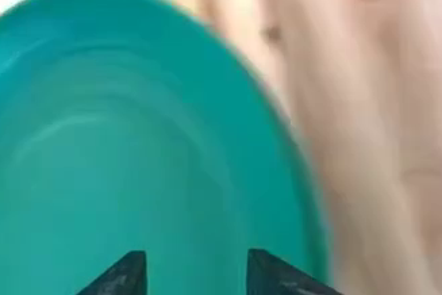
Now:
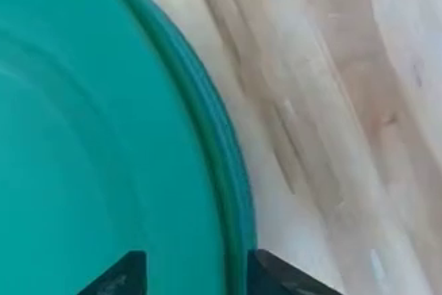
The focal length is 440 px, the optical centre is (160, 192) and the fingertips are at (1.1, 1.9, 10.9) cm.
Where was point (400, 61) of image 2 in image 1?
out of view
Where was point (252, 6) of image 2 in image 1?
[335, 111]
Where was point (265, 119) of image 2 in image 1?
[335, 211]
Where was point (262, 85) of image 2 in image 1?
[335, 181]
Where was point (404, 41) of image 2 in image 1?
out of view
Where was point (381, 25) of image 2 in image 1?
out of view
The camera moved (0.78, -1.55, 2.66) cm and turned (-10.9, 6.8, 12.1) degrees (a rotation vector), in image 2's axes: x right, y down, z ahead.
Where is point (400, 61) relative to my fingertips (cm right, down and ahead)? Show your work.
Same point in image 1: out of view, so can't triangulate
Estimated depth ≈ 15.7 cm
Right of the camera = (x − centre x) × depth ÷ focal length = (400 − 160) × 15.7 ÷ 440 = 8.6 cm
Down from the camera = (y − centre y) × depth ÷ focal length = (61 − 192) × 15.7 ÷ 440 = -4.7 cm
From the fingertips = (right, down, depth) − fingertips = (8.6, -4.7, 15.7) − (1.1, 1.9, 10.9) = (7.5, -6.6, 4.8) cm
Would closing now pinch that exact spot? no
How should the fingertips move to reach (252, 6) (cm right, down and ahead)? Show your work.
Same point in image 1: (335, 111)
Lens distortion: small, but there's too little parallax to triangulate reliably
Estimated depth ≈ 17.4 cm
Right of the camera = (x − centre x) × depth ÷ focal length = (252 − 160) × 17.4 ÷ 440 = 3.6 cm
Down from the camera = (y − centre y) × depth ÷ focal length = (6 − 192) × 17.4 ÷ 440 = -7.4 cm
From the fingertips = (right, down, depth) − fingertips = (3.6, -7.4, 17.4) − (1.1, 1.9, 10.9) = (2.5, -9.3, 6.5) cm
Would closing now pinch that exact spot? no
